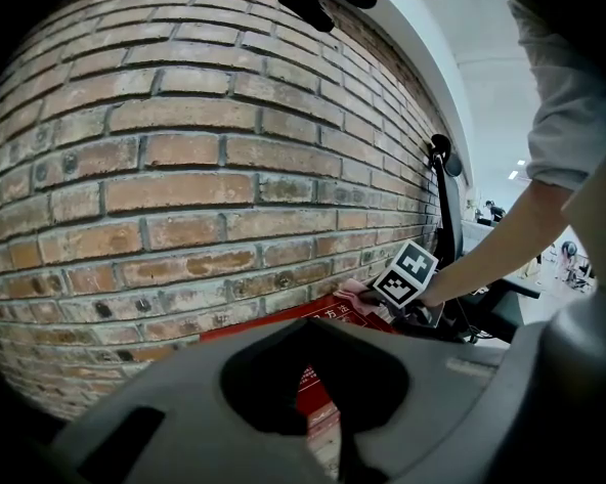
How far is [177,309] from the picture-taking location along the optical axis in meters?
0.211

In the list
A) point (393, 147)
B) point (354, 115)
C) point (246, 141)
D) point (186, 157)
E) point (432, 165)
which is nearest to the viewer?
point (186, 157)

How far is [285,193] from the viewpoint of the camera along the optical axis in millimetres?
270

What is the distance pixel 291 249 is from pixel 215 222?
14.9 centimetres

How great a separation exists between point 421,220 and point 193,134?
0.900 m

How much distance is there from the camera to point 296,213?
0.293m

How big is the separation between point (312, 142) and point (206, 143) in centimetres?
19.0

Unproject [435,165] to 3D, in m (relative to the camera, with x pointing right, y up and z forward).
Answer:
(0.533, 0.311, 0.473)

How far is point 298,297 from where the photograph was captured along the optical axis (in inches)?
13.77

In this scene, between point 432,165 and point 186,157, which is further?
point 432,165

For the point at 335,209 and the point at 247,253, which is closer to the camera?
the point at 247,253

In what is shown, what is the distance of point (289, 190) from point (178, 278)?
242mm

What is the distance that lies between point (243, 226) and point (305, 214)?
12.3 cm

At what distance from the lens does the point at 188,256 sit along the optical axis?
8.20 inches

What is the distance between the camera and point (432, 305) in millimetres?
219

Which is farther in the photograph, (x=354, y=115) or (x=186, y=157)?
(x=354, y=115)

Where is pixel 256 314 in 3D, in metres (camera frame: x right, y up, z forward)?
(-0.098, -0.154, 0.301)

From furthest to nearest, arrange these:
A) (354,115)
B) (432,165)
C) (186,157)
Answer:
(432,165)
(354,115)
(186,157)

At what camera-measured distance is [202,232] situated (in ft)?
0.697

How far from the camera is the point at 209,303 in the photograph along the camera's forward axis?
242mm

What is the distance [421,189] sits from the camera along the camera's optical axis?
0.596 m

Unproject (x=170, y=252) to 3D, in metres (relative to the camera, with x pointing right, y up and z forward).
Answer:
(-0.201, -0.015, 0.191)

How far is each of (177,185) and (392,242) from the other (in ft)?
2.067
